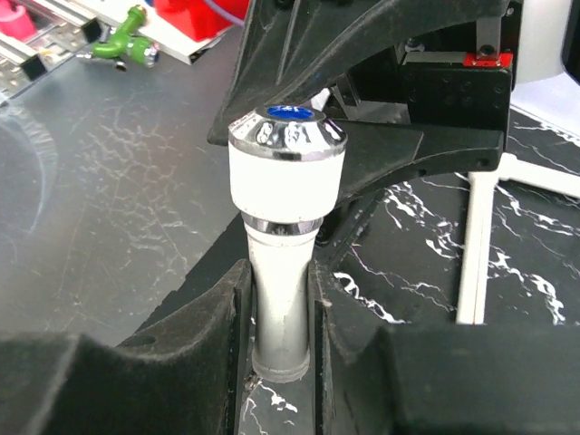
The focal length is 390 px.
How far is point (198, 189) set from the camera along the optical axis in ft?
1.585

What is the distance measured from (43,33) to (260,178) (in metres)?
0.692

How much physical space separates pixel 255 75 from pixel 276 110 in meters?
0.048

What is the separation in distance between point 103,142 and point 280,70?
0.437m

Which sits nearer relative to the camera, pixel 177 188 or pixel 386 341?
pixel 386 341

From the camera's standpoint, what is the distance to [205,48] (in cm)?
60.5

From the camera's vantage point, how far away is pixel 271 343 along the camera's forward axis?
0.133 metres

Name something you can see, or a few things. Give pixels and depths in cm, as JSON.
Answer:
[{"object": "white faucet", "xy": [284, 271], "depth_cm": 13.3}]

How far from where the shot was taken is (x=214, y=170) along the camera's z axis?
1.633 feet

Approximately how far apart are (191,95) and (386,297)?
38.5 centimetres

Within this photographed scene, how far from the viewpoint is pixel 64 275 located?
427 mm

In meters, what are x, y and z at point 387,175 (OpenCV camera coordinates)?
(0.051, -0.022, 0.204)

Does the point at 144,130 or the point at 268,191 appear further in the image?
the point at 144,130

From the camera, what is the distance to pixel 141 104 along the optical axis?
0.555 meters

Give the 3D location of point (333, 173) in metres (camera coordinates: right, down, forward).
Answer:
(0.014, -0.014, 0.125)

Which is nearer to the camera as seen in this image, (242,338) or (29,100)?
(242,338)

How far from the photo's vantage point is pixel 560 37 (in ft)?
0.530

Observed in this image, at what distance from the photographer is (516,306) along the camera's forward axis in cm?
41.4
